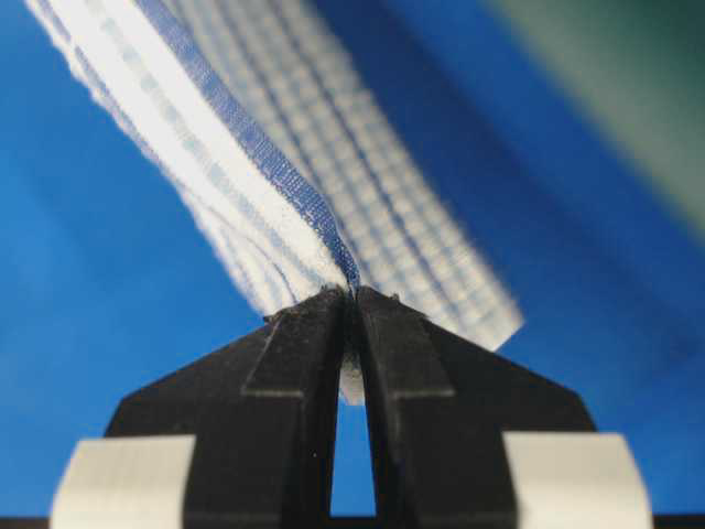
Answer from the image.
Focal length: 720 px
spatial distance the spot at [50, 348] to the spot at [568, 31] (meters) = 0.331
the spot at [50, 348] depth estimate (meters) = 0.346
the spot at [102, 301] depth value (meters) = 0.354
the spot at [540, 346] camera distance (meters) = 0.355
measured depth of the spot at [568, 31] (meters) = 0.413
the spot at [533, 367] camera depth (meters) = 0.352
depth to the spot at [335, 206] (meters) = 0.373
